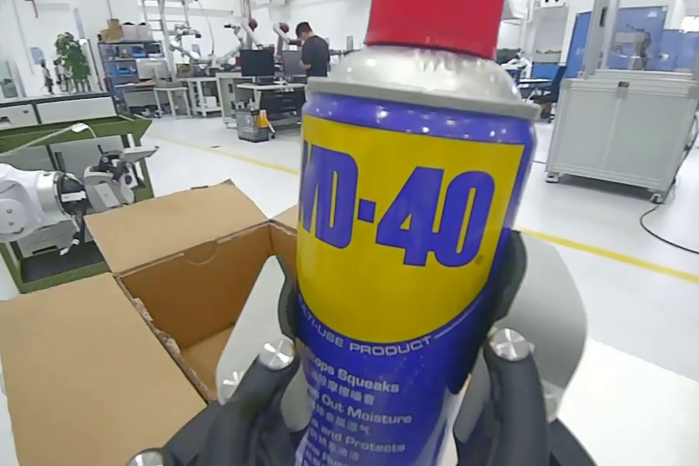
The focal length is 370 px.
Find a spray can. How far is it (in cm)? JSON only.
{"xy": [419, 137], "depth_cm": 7.6}
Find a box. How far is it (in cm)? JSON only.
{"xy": [112, 359], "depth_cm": 32.1}
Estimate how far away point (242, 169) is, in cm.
351.3
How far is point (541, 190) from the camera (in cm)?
312.3
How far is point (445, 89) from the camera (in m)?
0.079
